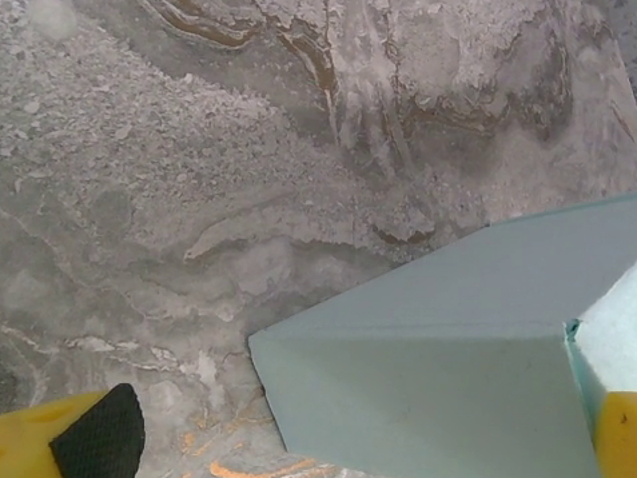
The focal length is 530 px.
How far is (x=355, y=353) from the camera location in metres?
0.13

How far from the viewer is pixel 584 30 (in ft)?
1.33

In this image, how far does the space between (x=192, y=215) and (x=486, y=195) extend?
0.17 m

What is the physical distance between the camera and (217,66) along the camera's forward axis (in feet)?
0.58

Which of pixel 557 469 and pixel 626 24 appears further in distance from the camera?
pixel 626 24

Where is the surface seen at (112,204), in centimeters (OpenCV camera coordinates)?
(-5.6, -0.9, 14.7)

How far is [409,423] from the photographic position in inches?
4.89

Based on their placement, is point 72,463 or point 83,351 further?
point 83,351

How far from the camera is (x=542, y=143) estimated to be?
12.72 inches

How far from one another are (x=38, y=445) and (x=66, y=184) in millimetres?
84

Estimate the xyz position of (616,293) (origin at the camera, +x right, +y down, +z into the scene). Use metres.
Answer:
(0.062, 0.011, 0.105)

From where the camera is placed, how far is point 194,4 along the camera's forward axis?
17.4 cm

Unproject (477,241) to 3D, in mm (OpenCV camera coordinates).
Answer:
(70, 1, 226)

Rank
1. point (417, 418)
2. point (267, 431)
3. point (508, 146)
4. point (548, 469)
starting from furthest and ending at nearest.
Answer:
point (508, 146)
point (267, 431)
point (417, 418)
point (548, 469)

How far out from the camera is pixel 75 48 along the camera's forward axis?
14.7 centimetres

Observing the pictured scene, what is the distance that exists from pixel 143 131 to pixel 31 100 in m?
0.03

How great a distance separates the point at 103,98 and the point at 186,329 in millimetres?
69

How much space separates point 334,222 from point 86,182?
3.45 inches

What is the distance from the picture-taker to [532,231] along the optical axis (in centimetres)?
20.1

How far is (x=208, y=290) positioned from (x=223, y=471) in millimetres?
53

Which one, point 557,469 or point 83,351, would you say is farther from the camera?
point 83,351

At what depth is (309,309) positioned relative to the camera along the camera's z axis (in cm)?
18.0

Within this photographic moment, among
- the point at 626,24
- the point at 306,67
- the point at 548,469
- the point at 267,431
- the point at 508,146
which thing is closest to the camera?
the point at 548,469
